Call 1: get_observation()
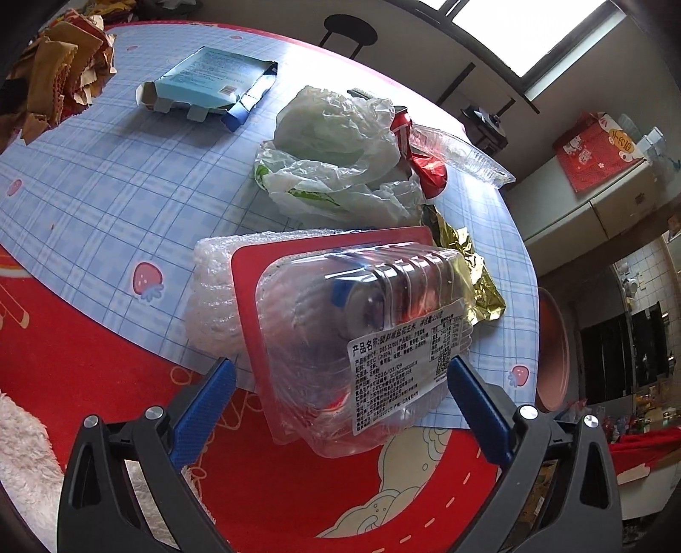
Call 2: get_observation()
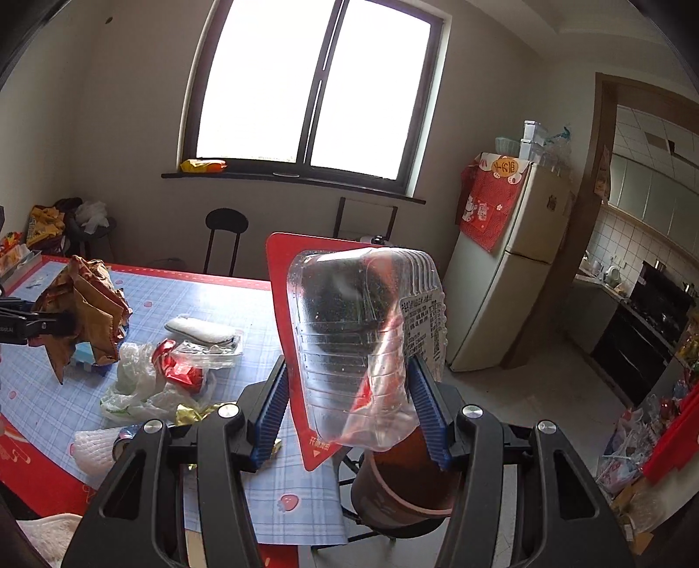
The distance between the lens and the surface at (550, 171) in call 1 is 45in.
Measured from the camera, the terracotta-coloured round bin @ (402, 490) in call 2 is 19in away.
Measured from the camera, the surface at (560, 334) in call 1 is 18in away.
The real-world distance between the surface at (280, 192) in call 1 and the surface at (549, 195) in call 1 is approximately 67in.
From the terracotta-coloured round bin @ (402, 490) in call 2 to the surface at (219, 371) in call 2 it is 19in.
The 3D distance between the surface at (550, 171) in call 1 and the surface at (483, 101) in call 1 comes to 24in.
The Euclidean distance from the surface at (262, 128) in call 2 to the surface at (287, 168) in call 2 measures 12in.
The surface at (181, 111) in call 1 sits 8in from the camera.
